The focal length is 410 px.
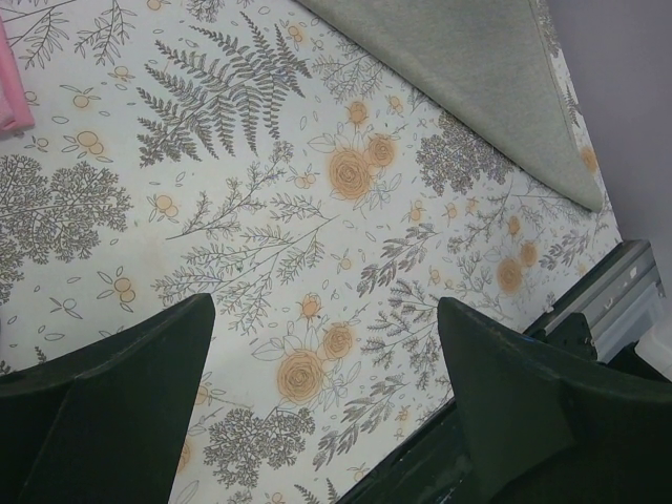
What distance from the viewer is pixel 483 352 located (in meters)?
0.106

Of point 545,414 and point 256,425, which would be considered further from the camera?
point 256,425

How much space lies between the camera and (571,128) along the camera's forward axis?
51.4cm

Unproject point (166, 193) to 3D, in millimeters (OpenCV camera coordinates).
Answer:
(-111, -43, 282)

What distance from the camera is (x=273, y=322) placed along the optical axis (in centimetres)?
31.4

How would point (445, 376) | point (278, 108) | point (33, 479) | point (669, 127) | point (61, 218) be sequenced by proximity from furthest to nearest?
point (669, 127), point (445, 376), point (278, 108), point (61, 218), point (33, 479)

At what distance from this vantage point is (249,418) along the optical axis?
0.301 metres

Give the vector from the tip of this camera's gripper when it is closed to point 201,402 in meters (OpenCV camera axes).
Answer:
(-0.087, 0.084, 0.136)

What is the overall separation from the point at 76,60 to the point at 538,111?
465mm

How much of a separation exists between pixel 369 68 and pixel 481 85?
0.475ft

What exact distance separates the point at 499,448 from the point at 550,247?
0.448 metres

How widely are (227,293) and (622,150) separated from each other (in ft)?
1.816

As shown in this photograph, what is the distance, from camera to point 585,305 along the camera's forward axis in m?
0.512

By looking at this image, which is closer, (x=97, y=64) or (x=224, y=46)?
(x=97, y=64)

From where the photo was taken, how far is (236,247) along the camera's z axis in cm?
30.3

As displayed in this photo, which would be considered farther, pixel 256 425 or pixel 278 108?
pixel 278 108

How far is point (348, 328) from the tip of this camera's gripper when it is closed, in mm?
201

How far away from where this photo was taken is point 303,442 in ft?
1.052

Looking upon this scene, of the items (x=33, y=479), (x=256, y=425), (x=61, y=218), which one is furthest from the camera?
(x=256, y=425)

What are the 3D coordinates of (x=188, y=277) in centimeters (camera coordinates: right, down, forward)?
(-9.7, 1.5, 28.6)

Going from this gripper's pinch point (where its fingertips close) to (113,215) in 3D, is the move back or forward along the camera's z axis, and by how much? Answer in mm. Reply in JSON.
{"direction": "forward", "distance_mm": 116}

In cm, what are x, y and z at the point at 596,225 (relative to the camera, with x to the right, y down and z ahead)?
(34.9, -4.0, 52.9)

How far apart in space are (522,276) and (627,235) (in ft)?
0.871

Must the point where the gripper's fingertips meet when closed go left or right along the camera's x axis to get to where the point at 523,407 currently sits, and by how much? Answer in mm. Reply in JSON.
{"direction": "right", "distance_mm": 42}

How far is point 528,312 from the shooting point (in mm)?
457

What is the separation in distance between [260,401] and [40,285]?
0.165 m

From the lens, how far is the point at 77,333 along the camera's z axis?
25.3cm
